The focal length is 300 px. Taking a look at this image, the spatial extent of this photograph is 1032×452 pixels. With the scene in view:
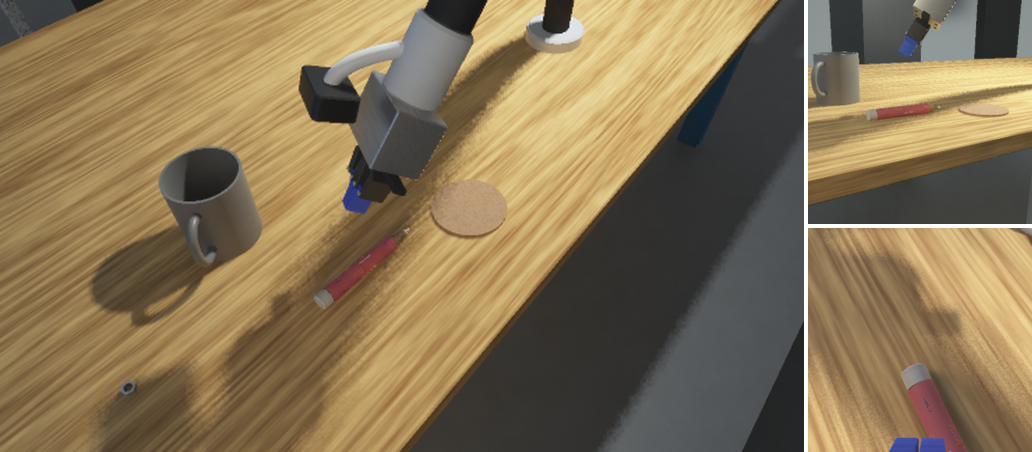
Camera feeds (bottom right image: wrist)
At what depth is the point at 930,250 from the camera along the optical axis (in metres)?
0.252

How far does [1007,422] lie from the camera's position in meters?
0.193

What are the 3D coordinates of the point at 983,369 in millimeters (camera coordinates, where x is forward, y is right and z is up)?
(208, 45, -21)

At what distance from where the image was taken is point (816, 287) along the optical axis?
0.864 ft

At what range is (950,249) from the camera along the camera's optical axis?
24.8cm

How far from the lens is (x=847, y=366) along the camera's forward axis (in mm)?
232

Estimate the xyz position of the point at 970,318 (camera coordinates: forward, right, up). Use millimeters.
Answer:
(223, 38, 16)

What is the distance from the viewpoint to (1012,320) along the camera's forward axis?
0.215 m

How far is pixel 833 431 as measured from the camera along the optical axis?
0.218 m

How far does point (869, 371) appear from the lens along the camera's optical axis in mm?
227

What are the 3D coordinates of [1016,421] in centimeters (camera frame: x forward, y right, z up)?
(19.1, 6.4, -5.4)

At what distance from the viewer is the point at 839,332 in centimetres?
24.4
